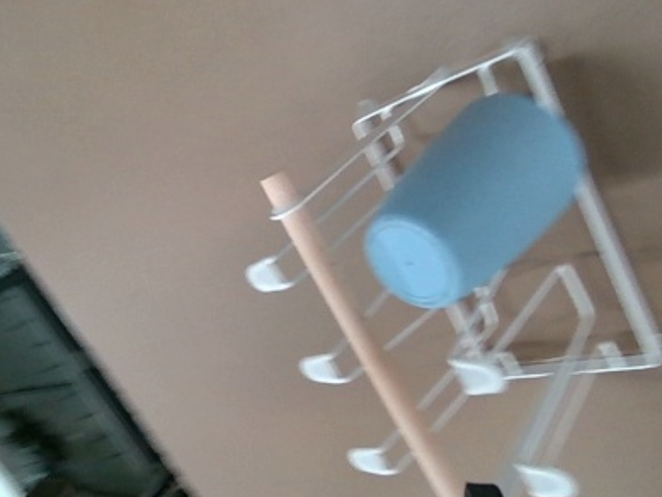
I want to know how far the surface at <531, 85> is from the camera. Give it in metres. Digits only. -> 0.397
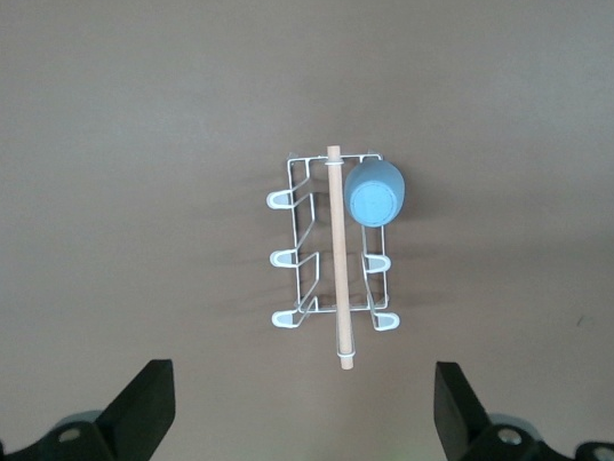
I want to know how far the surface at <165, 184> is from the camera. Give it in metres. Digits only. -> 0.662
